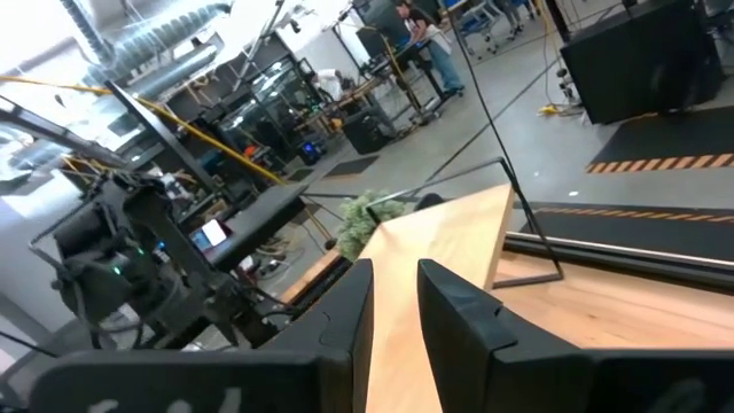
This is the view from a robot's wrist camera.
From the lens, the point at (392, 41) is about 417 centimetres away.
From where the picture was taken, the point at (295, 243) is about 411 centimetres away.
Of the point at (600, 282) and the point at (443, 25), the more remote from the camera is the point at (443, 25).
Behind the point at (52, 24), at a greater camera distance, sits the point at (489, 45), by 205 centimetres.
